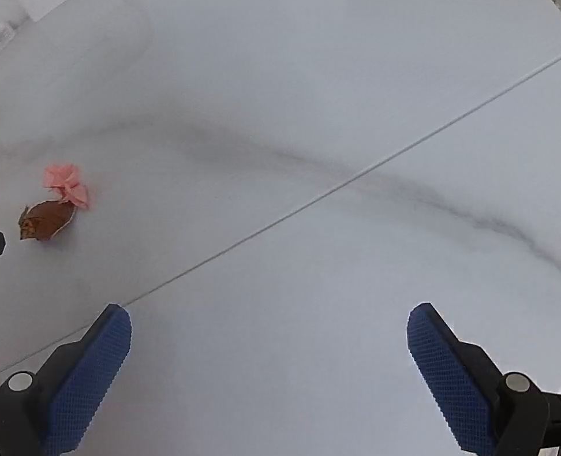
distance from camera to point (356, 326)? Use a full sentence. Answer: Seen from the camera, point (356, 326) lies at a depth of 8.6 inches.
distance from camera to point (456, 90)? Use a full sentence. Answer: Seen from the camera, point (456, 90) lies at a depth of 10.7 inches.
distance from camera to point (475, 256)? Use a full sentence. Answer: Seen from the camera, point (475, 256) lies at a depth of 8.6 inches.
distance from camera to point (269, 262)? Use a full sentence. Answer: Seen from the camera, point (269, 262) lies at a depth of 9.6 inches.
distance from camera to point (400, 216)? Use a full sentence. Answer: Seen from the camera, point (400, 216) lies at a depth of 9.4 inches.
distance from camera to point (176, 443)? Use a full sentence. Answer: Seen from the camera, point (176, 443) lies at a depth of 8.1 inches.
